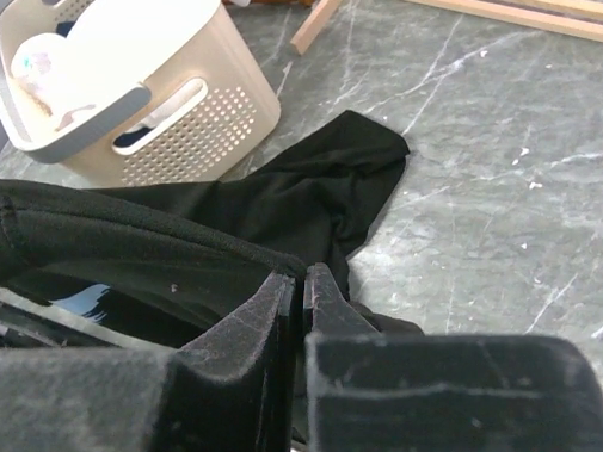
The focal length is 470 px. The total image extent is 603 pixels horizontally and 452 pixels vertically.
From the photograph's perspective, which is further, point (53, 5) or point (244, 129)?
point (53, 5)

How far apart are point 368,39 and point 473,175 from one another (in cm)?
25.8

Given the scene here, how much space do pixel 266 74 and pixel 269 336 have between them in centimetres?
63.1

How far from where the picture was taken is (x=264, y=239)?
1.654 ft

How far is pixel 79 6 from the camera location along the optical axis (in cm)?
70.9

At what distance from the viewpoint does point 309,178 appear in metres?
0.531

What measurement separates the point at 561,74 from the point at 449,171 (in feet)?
0.553

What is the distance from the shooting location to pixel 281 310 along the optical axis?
102 mm

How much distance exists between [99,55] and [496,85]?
460 millimetres

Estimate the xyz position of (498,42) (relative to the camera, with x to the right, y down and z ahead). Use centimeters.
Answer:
(23.9, -22.4, 55.1)

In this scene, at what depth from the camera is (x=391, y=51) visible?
23.83 inches

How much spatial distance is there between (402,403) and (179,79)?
1.589 ft

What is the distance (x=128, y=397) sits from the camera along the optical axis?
0.032 m

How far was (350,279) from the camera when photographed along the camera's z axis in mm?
498

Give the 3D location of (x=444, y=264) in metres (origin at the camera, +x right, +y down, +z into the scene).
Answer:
(0.145, 0.038, 0.468)

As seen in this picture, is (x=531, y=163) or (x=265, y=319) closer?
(x=265, y=319)

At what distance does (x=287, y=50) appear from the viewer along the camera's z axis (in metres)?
0.675

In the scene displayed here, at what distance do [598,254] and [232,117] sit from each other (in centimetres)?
40.8

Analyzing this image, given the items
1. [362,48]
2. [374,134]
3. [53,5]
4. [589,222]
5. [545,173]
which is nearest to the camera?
[589,222]

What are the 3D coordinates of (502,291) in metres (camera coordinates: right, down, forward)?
(0.190, 0.062, 0.437)

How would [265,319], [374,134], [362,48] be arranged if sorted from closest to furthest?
1. [265,319]
2. [374,134]
3. [362,48]

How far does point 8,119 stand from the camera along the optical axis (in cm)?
49.5

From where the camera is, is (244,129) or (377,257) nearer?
(377,257)
